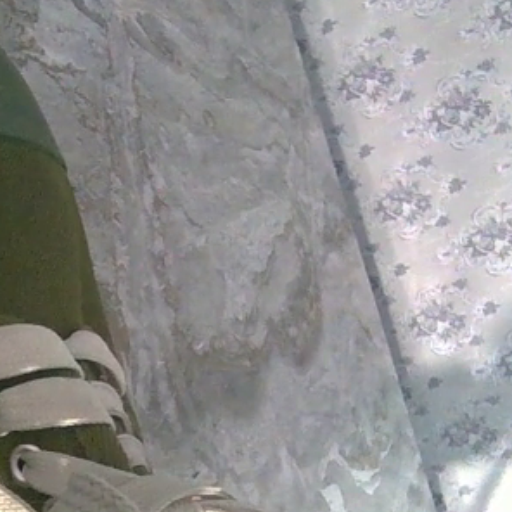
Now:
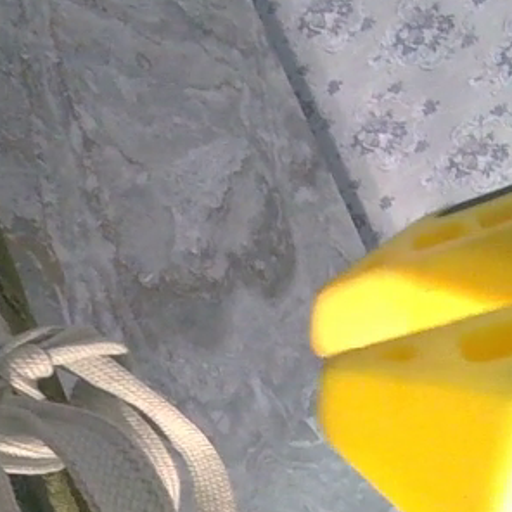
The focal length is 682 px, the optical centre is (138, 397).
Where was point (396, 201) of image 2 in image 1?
[411, 270]
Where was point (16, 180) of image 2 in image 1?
[95, 242]
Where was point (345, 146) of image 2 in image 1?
[368, 209]
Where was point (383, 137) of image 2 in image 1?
[406, 207]
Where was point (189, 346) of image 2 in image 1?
[230, 416]
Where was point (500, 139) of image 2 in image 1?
out of view
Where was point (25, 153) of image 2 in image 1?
[103, 212]
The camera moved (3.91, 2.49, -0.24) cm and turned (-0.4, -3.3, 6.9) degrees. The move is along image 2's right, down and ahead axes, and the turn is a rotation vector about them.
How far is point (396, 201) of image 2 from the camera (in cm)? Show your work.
In image 1: (411, 270)
Lens distortion: small
With the camera's turn undone = (411, 270) rotated by (0.4, 3.3, -6.9) degrees = (440, 227)
Shift in x = 440 − 396 = 44 px
Pixels from centre = 440 − 138 = 302 px
Depth = (focal length × move right − pixels from centre × move ahead) ÷ shift = (682 × 3.91 − 302 × (-0.24)) ÷ 44 = (2666.62 − (-72.48)) ÷ 44 = 2739.1 ÷ 44 = 62.3 cm
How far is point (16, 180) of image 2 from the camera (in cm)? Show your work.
In image 1: (95, 242)
Lens distortion: small
With the camera's turn undone = (95, 242) rotated by (0.4, 3.3, -6.9) degrees = (116, 241)
Shift in x = 116 − 16 = 100 px
Pixels from centre = 116 − 138 = -22 px
Depth = (focal length × move right − pixels from centre × move ahead) ÷ shift = (682 × 3.91 − (-22) × (-0.24)) ÷ 100 = (2666.62 − 5.28) ÷ 100 = 2661.34 ÷ 100 = 26.6 cm
